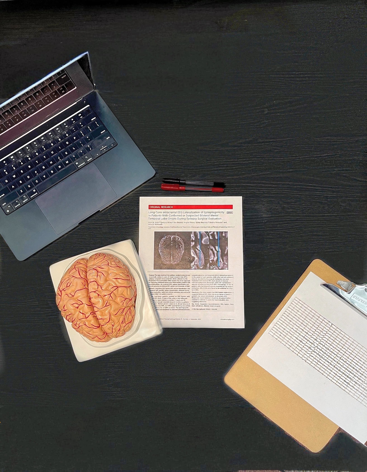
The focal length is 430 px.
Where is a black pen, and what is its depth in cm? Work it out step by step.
Pixel: (193, 182)
Edges: (161, 180), (225, 185)
Size in the image = sqrt((225 - 161)^2 + (185 - 180)^2) = 64 px
True size ≈ 13.8 cm
Depth = focal length * true size / size in the image = 430 * 13.8 / 64 = 92.7 cm
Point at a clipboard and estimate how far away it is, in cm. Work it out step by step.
Pixel: (280, 393)
Edges: (285, 430), (314, 259)
Size in the image = sqrt((314 - 285)^2 + (430 - 259)^2) = 173 px
True size ≈ 35.1 cm
Depth = focal length * true size / size in the image = 430 * 35.1 / 173 = 87.2 cm
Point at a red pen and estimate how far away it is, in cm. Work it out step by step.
Pixel: (189, 188)
Edges: (160, 186), (223, 189)
Size in the image = sqrt((223 - 160)^2 + (189 - 186)^2) = 63 px
True size ≈ 13.8 cm
Depth = focal length * true size / size in the image = 430 * 13.8 / 63 = 94.2 cm
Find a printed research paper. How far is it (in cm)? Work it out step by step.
Pixel: (194, 259)
Edges: (179, 197), (209, 326)
Size in the image = sqrt((209 - 179)^2 + (326 - 197)^2) = 132 px
True size ≈ 28.7 cm
Depth = focal length * true size / size in the image = 430 * 28.7 / 132 = 93.5 cm
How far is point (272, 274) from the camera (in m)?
0.914
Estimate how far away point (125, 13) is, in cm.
98.5
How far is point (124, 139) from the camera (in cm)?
94.8
